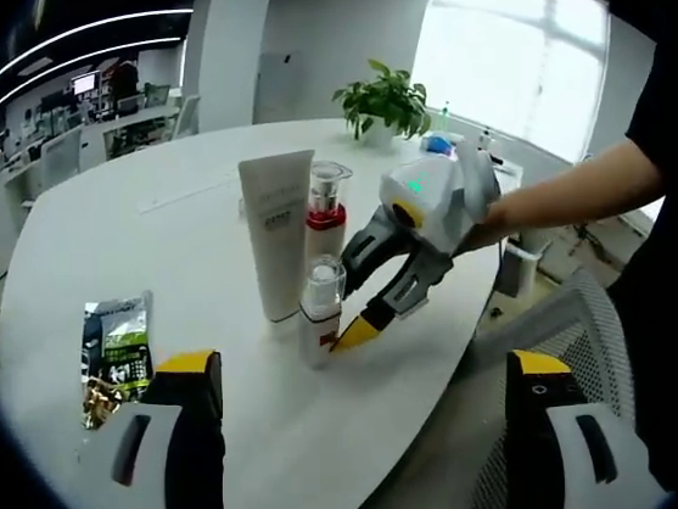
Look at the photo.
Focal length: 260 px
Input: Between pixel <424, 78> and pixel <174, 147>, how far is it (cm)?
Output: 227.2 cm
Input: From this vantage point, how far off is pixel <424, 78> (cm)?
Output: 196.4 cm
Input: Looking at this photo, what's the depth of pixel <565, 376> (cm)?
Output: 6.3 cm
